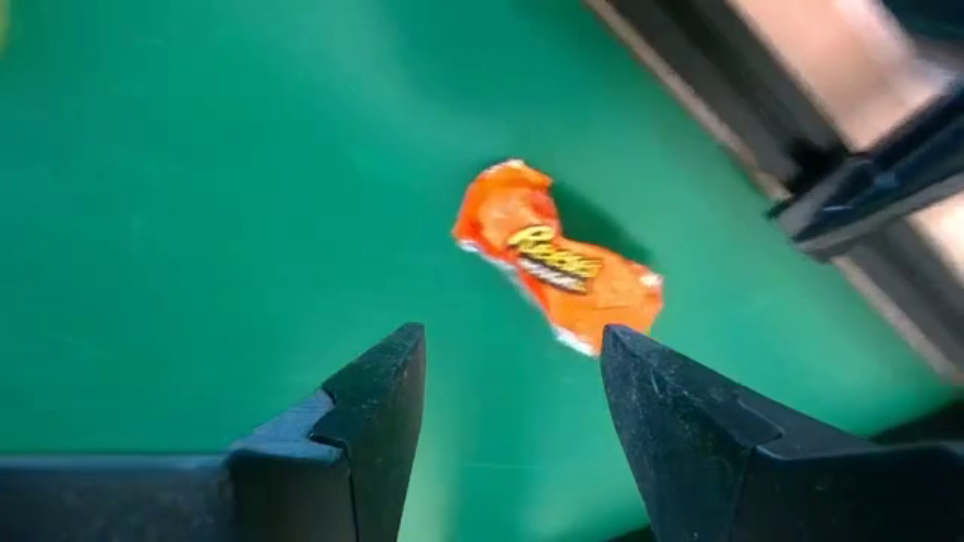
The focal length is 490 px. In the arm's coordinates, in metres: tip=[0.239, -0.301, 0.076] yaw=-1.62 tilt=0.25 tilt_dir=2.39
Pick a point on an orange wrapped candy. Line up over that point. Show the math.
Orange wrapped candy: pixel (556, 271)
Where the gripper would land: (539, 245)
Offset right in the image ≈ 0.005 m
Offset up in the image ≈ -0.008 m
Image right, in the arm's axes = (cos(yaw), sin(yaw)) = (cos(-1.62), sin(-1.62)) = (-0.049, -0.999)
Image up, in the arm's axes = (-sin(yaw), cos(yaw)) = (0.999, -0.049)
Move = offset right * image right + offset up * image up = 0.005 * (-0.049, -0.999) + (-0.008) * (0.999, -0.049) = (-0.008, -0.005) m
Target = tip + move = (0.239, -0.301) + (-0.008, -0.005) = (0.231, -0.306) m
Length of the move = sqrt((-0.008)^2 + (-0.005)^2) = 0.009 m
Already lined up (within 0.02 m)? 0.009 < 0.02, so yes
